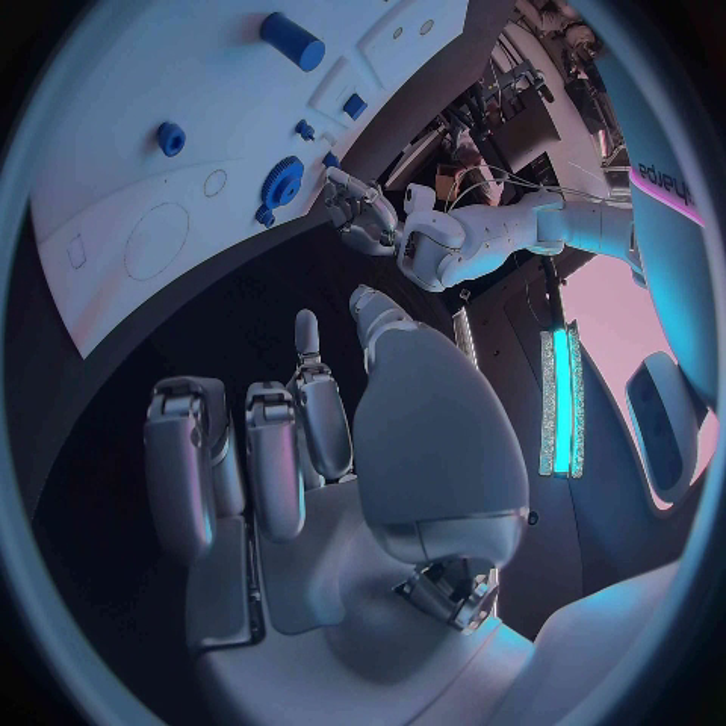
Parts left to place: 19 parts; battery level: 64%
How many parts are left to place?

19 parts

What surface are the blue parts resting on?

A white panel or tabletop

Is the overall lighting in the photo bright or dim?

Dim

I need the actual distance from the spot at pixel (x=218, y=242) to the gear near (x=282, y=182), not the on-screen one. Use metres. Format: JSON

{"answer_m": 0.092}

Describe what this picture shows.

A fisheye view shows a grey robotic hand in the foreground, with another robot arm reaching toward blue gears and pegs on a white surface.

